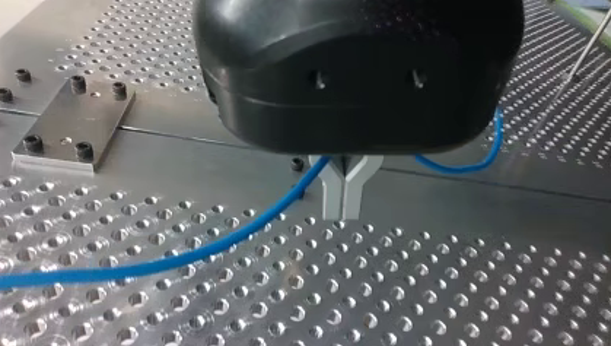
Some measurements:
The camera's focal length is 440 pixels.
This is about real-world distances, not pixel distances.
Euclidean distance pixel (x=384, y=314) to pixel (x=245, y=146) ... 159 millimetres.
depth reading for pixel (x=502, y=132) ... 438 millimetres.
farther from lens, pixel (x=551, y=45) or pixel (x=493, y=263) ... Pixel (x=551, y=45).
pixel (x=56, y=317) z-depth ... 205 millimetres.
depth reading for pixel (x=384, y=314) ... 243 millimetres.
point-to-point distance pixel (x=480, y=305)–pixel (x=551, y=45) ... 583 millimetres.
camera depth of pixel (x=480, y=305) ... 261 millimetres.
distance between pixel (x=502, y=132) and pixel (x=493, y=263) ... 190 millimetres.
